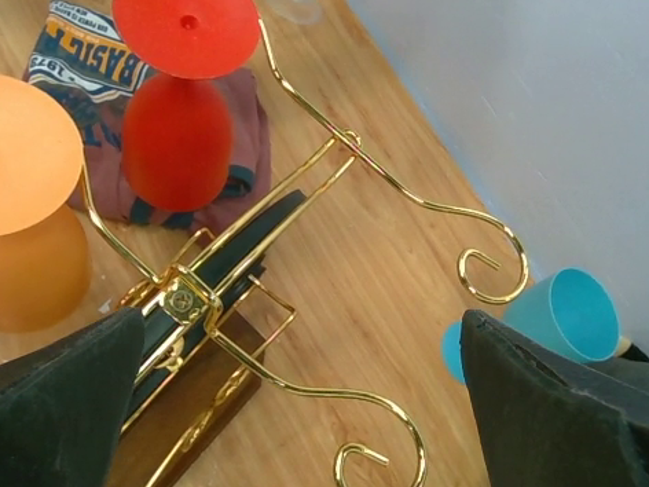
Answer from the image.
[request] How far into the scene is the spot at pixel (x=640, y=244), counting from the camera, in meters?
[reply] 0.584 m
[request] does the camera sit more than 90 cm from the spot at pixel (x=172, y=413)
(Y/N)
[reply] N
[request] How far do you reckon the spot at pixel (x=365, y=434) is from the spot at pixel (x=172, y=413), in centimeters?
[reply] 19.2 cm
